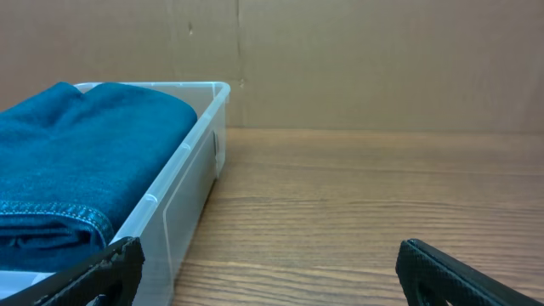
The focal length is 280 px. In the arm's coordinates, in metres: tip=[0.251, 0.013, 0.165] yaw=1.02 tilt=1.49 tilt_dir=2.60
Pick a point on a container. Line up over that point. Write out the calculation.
Container: at (161, 221)
Spot straight below the gripper: below the image
Offset right in the image ≈ -0.087 m
Offset up in the image ≈ 0.097 m
Image right, in the arm's axes = (cos(yaw), sin(yaw)) = (cos(1.02), sin(1.02)) = (0.523, 0.852)
Image up, in the arm's axes = (-sin(yaw), cos(yaw)) = (-0.852, 0.523)
Move = offset right * image right + offset up * image up = -0.087 * (0.523, 0.852) + 0.097 * (-0.852, 0.523) = (-0.128, -0.023) m
Target = tip + move = (0.251, 0.013) + (-0.128, -0.023) = (0.123, -0.010) m
Length of the move = sqrt((-0.128)^2 + (-0.023)^2) = 0.130 m
Lined up before the move (within 0.02 m)? 0.130 >= 0.02, so no
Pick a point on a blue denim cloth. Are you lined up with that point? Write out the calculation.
Blue denim cloth: at (89, 143)
Spot straight below the gripper: below the image
Offset right in the image ≈ -0.194 m
Offset up in the image ≈ 0.191 m
Image right, in the arm's axes = (cos(yaw), sin(yaw)) = (cos(1.02), sin(1.02)) = (0.523, 0.852)
Image up, in the arm's axes = (-sin(yaw), cos(yaw)) = (-0.852, 0.523)
Move = offset right * image right + offset up * image up = -0.194 * (0.523, 0.852) + 0.191 * (-0.852, 0.523) = (-0.264, -0.065) m
Target = tip + move = (0.251, 0.013) + (-0.264, -0.065) = (-0.013, -0.052) m
Length of the move = sqrt((-0.264)^2 + (-0.065)^2) = 0.272 m
Lined up (within 0.02 m)? 0.272 >= 0.02, so no
